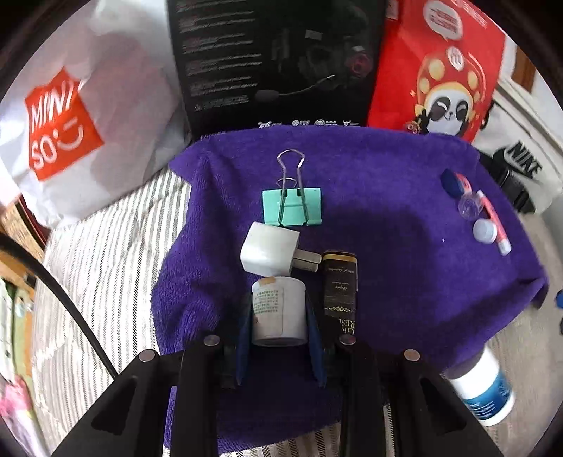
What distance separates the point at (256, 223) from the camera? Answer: Around 0.125 m
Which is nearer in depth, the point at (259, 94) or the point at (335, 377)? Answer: The point at (335, 377)
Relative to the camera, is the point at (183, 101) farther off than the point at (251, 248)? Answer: Yes
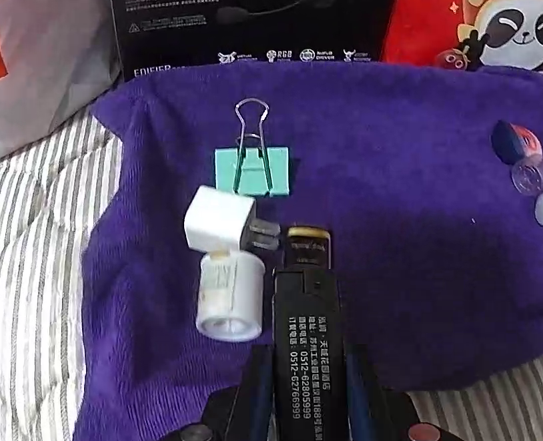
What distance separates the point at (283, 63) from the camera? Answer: Around 0.263 m
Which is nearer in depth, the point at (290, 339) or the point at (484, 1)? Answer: The point at (290, 339)
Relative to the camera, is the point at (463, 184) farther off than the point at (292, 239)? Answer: Yes
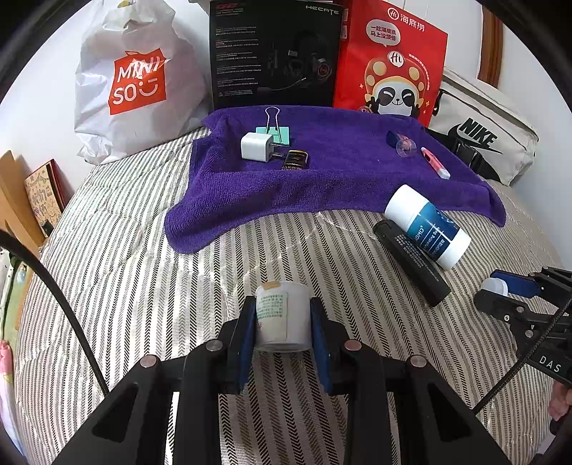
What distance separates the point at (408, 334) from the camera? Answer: Around 0.115 m
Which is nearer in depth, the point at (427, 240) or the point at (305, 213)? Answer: The point at (427, 240)
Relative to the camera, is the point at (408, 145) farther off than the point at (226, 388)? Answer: Yes
